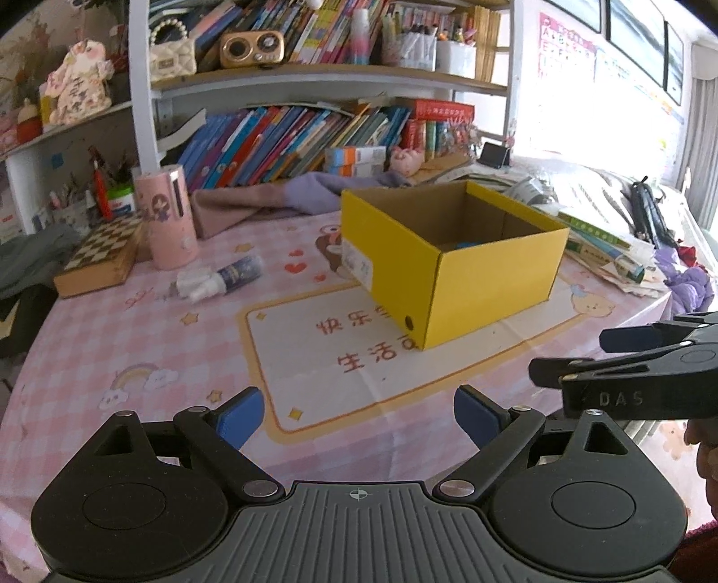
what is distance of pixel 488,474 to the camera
Roughly 6.3 cm.
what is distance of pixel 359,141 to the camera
Roughly 78.0 cm.
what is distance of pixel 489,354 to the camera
Roughly 35.4 cm.
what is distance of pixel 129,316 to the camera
Roughly 39.0 cm.
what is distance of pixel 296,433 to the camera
Roughly 27.2 cm.
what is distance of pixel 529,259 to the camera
Roughly 35.6 cm.
